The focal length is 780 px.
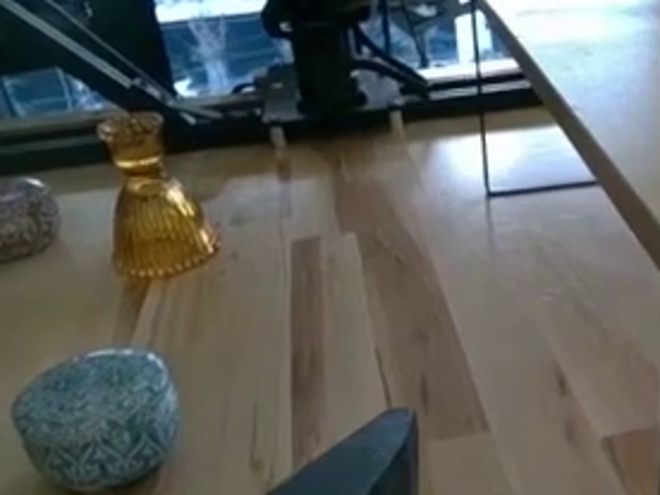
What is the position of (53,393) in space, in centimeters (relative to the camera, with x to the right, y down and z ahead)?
(-11.3, 6.2, 35.4)

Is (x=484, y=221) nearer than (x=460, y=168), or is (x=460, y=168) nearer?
(x=484, y=221)

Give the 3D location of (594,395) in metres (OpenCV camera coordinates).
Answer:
(0.125, 0.070, 0.348)

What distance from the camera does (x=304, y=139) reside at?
0.740 meters

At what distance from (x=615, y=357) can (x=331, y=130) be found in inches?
17.07

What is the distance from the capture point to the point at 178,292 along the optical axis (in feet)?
1.671

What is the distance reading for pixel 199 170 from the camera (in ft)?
2.315

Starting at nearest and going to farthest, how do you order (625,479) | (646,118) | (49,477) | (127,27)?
(646,118)
(625,479)
(49,477)
(127,27)

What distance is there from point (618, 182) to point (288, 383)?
23.5 centimetres

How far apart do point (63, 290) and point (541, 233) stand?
310mm

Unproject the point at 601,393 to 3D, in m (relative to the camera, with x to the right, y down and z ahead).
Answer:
(0.129, 0.069, 0.349)

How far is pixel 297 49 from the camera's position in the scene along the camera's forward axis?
0.736 meters

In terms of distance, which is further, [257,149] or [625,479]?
[257,149]

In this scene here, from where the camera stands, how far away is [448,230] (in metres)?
0.530

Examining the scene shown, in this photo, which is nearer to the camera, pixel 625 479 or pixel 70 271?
pixel 625 479

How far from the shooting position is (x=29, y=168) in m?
0.762

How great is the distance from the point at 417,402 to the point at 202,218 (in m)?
0.245

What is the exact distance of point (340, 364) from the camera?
40.9 cm

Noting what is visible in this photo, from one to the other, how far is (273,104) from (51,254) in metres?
0.264

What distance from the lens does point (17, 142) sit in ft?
2.566

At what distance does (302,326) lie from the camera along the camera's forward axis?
17.72 inches

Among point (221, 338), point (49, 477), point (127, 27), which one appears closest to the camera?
point (49, 477)

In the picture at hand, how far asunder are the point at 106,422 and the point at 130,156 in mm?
233
